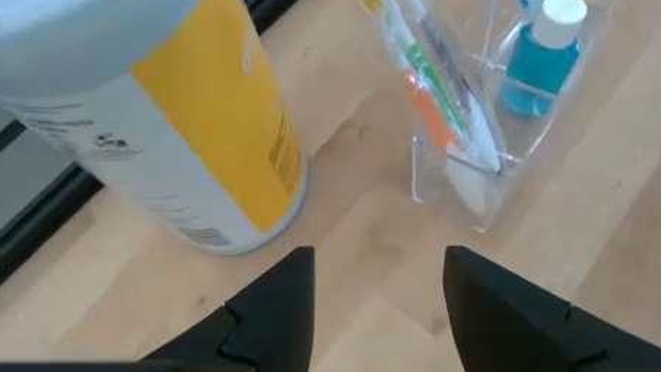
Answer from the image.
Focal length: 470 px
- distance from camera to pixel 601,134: 31.2 centimetres
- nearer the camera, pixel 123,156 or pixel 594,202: pixel 123,156
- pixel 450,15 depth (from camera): 37.3 centimetres
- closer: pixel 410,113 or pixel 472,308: pixel 472,308
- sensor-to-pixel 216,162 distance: 21.6 centimetres
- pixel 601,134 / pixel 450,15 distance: 14.6 centimetres
